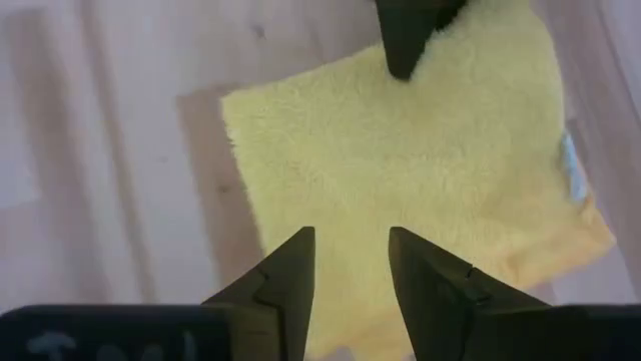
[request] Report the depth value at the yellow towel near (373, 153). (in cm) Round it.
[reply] 17 cm.
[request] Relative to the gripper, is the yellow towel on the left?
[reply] No.
